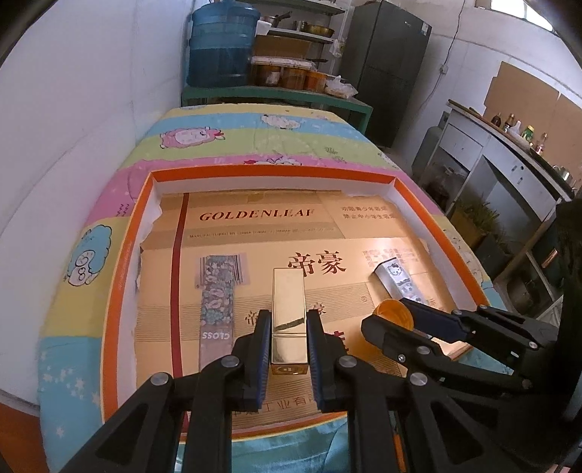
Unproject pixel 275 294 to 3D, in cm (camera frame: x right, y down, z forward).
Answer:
(-0.8, 3.1, 12.2)

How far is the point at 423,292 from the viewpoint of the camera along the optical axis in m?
0.188

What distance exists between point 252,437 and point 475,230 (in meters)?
1.349

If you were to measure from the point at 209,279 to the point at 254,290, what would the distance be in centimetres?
3.6

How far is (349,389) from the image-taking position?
0.064 m

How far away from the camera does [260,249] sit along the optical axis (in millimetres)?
186

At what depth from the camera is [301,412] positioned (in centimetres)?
10.7

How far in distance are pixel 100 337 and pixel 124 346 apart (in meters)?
0.032

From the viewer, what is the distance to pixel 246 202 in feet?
0.767

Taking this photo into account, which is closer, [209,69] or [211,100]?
[209,69]

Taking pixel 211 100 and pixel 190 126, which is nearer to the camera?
pixel 190 126

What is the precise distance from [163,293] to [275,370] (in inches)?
3.73

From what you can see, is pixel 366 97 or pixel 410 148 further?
pixel 410 148

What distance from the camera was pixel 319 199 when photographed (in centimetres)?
26.0

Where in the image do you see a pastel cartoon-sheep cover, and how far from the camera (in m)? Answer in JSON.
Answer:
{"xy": [201, 135], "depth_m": 0.364}

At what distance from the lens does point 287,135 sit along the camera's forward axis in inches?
16.15

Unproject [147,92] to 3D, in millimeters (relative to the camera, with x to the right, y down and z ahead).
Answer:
(-306, -323, 360)

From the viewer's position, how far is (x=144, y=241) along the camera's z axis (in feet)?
0.555

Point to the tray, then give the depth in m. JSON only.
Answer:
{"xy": [122, 295], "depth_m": 0.119}
